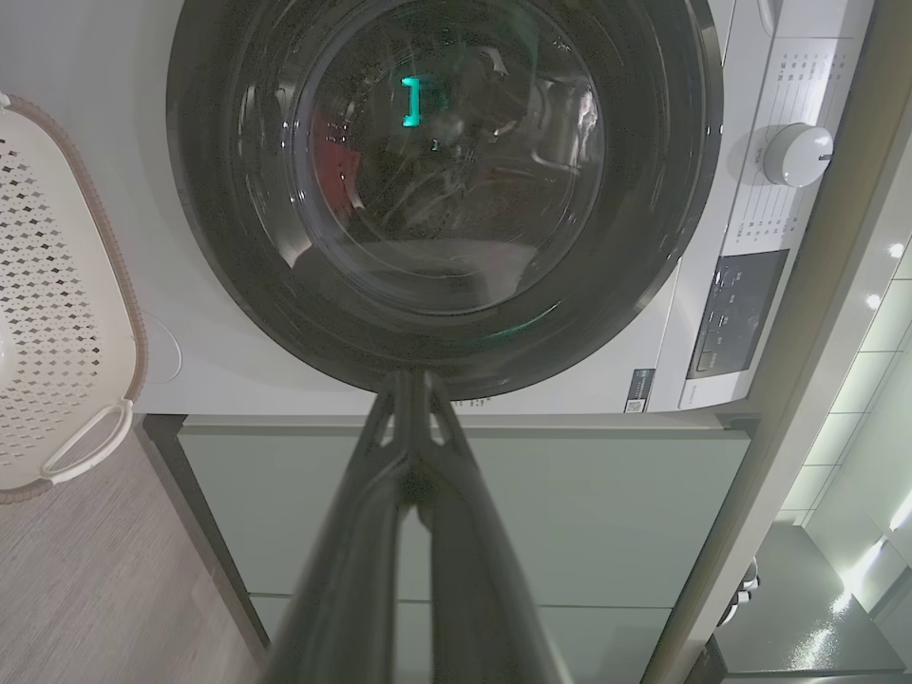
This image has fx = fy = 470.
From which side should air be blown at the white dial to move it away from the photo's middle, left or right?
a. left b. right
a. left
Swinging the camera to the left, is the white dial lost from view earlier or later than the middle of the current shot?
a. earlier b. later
a. earlier
